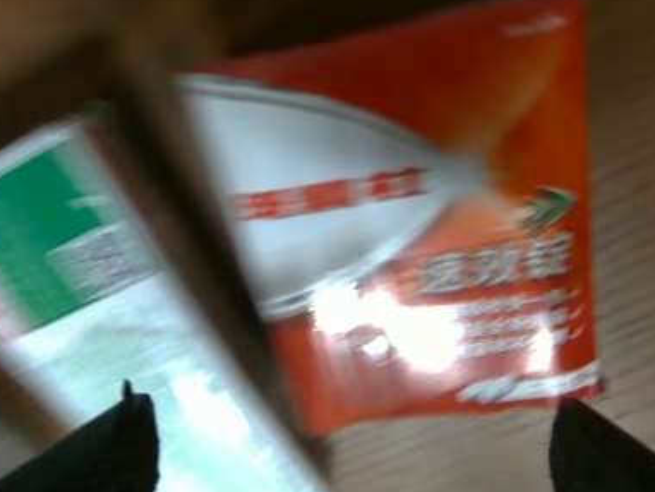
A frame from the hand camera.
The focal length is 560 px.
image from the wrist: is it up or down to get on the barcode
Up, as the camera sees it.
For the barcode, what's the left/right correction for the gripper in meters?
0.053 metres left or so.
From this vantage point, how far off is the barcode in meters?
Close to 0.117 metres.
